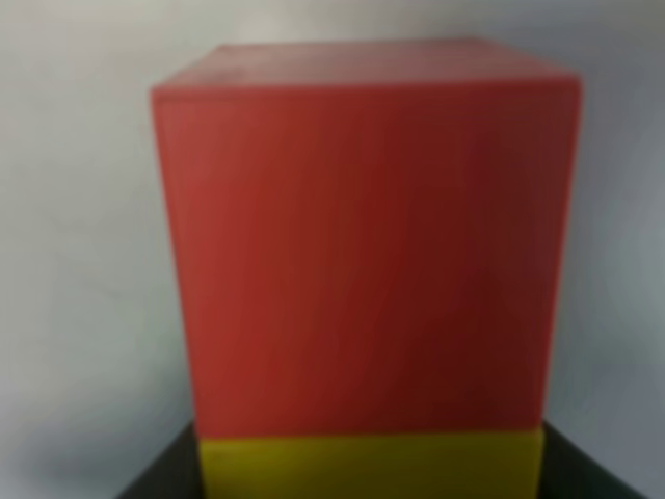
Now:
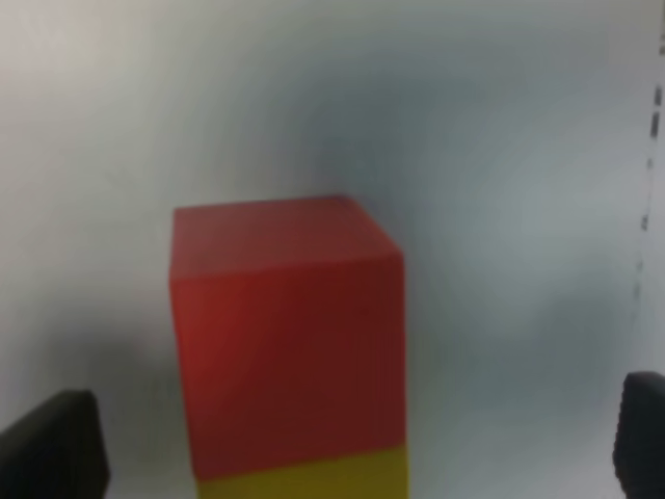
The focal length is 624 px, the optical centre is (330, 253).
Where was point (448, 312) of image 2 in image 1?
[611, 271]
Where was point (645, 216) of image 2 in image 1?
out of view
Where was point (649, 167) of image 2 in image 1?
out of view
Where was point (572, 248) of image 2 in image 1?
out of view
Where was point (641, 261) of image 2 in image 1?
out of view
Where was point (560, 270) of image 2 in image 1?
out of view
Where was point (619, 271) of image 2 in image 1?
out of view
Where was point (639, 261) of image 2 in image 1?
out of view
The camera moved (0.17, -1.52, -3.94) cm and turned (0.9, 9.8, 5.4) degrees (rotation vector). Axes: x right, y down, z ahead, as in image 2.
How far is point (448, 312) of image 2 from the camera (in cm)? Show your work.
In image 1: (611, 271)
Lens distortion: small
With the camera's turn undone = (611, 271) rotated by (-0.9, -9.8, -5.4) degrees = (492, 259)
Disparity in y = 259 - 312 = -53 px
Pixels from centre = 259 - 253 = 6 px
Depth = (focal length * move down - pixels from centre * move ahead) / disparity = (624 * (-1.52) - 6 * (-3.94)) / (-53) = (-948.48 - (-23.64)) / (-53) = -924.84 / (-53) = 17.4 cm
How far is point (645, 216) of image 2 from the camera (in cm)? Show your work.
In image 1: out of view, so can't triangulate
Estimated depth: about 18.3 cm
